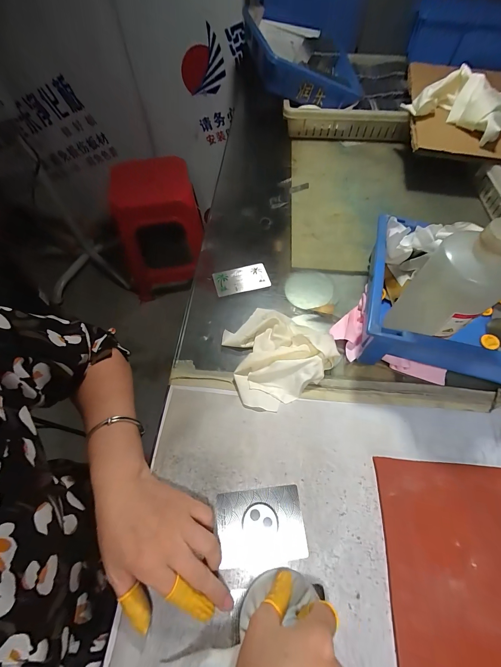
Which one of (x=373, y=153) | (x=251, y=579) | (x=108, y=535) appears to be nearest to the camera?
(x=108, y=535)

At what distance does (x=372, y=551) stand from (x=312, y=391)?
168 mm

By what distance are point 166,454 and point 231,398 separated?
9.8 centimetres

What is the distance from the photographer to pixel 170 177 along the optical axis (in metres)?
1.279

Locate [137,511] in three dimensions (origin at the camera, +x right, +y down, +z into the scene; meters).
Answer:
(-0.101, 0.160, 0.243)

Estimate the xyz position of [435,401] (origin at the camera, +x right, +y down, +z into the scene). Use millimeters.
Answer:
(237, 87, 347)

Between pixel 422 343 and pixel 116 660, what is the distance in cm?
41.0

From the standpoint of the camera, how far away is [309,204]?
22.20 inches

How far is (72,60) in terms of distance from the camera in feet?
3.437

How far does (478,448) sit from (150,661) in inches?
15.44

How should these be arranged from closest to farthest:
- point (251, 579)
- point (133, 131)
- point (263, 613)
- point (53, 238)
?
point (263, 613)
point (251, 579)
point (133, 131)
point (53, 238)

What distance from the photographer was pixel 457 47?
2.271ft

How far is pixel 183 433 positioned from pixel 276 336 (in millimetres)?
172

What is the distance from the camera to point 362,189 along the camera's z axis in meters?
0.592

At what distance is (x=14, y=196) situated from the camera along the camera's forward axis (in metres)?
1.431

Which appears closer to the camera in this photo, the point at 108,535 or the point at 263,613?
the point at 263,613

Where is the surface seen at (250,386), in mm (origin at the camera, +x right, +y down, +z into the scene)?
(0, 69, 352)

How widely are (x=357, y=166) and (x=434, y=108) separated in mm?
167

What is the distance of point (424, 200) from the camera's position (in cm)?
56.0

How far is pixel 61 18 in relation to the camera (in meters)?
0.952

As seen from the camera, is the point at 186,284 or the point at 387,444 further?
the point at 186,284

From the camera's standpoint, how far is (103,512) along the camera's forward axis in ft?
0.790
